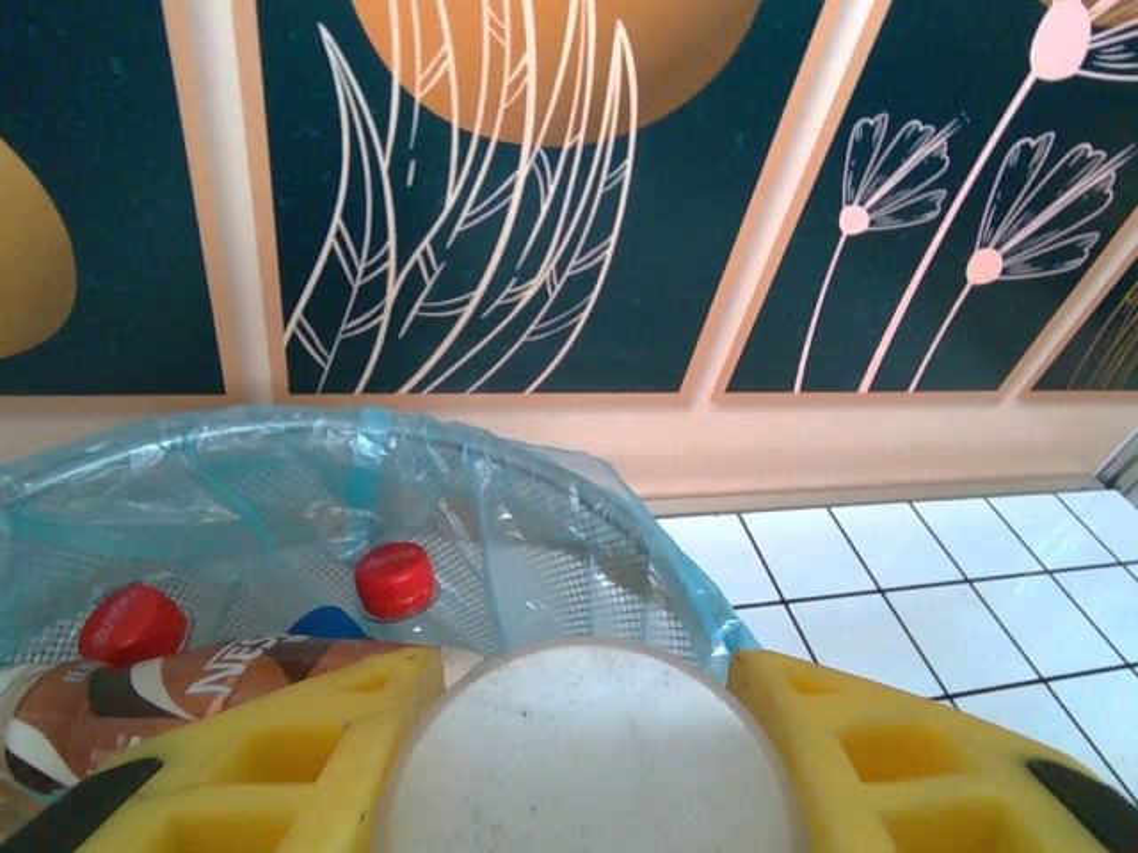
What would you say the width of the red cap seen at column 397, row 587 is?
My estimate is 0.028m.
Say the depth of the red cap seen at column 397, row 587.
Depth: 0.254m.
